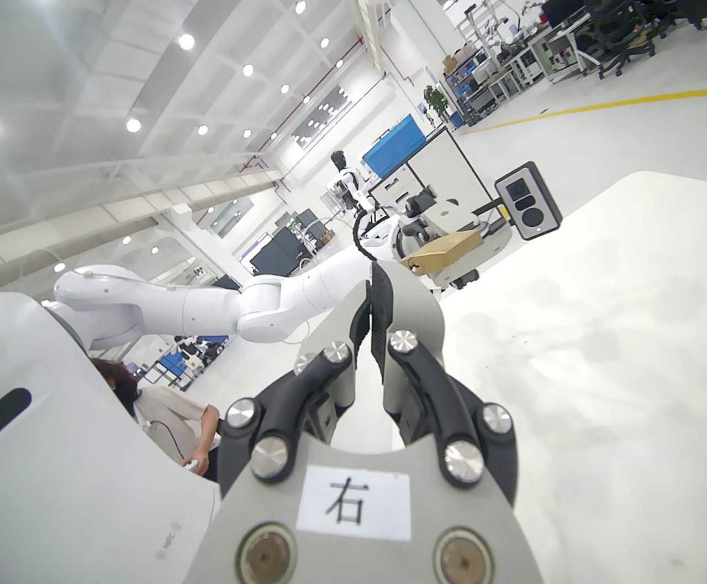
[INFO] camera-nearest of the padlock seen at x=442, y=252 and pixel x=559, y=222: the padlock seen at x=442, y=252
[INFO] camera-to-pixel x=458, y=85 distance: 489 cm
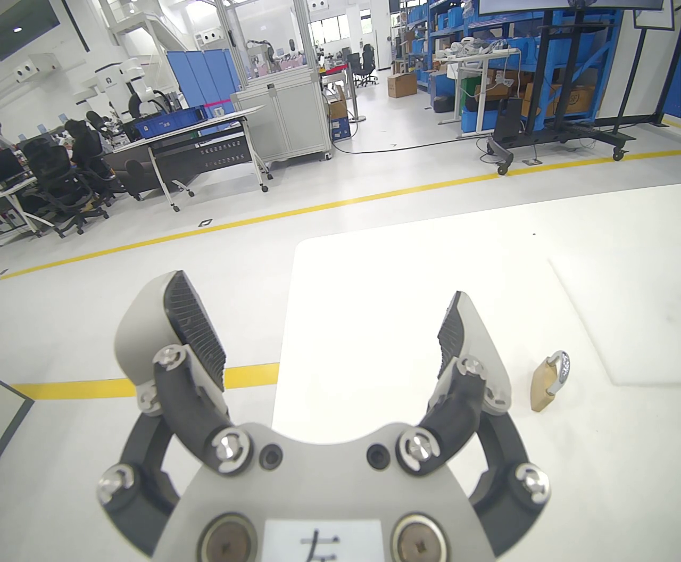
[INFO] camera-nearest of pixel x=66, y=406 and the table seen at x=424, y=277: the table seen at x=424, y=277
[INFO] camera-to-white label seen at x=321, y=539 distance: 5 cm
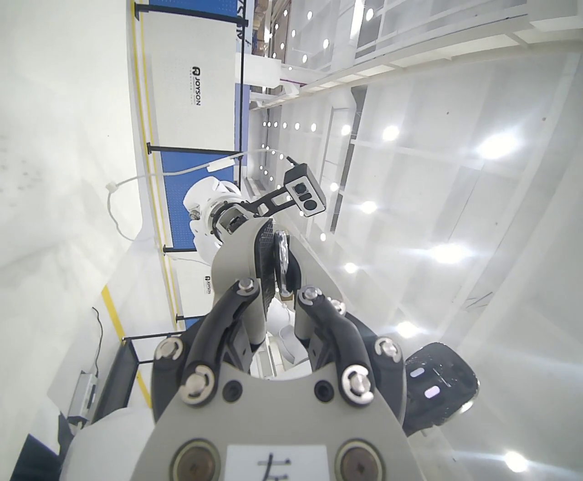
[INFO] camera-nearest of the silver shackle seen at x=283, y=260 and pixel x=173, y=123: the silver shackle seen at x=283, y=260
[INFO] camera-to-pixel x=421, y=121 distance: 382 cm
